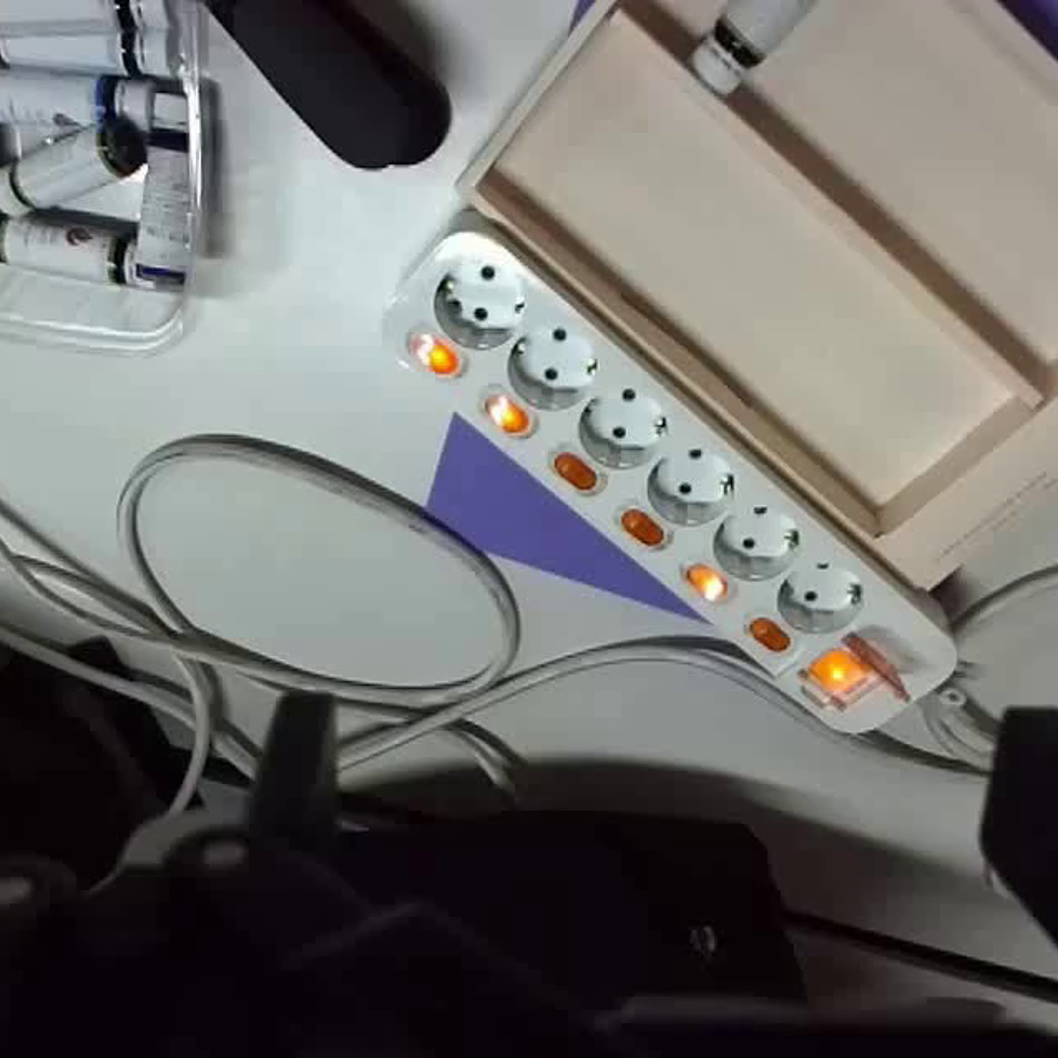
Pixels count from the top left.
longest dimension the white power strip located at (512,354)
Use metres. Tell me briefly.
Around 0.312m, longest side.
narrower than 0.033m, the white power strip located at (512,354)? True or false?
false
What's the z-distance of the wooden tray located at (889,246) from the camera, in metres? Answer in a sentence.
The camera is 0.520m from the wooden tray located at (889,246).
